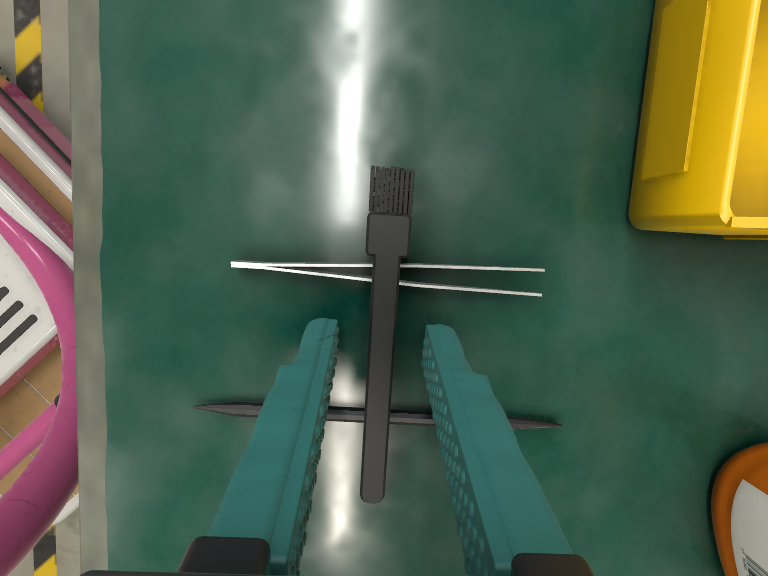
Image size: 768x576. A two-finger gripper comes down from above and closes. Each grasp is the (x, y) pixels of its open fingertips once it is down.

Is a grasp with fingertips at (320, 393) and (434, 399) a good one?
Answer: Yes

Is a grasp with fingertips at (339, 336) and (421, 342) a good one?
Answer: Yes

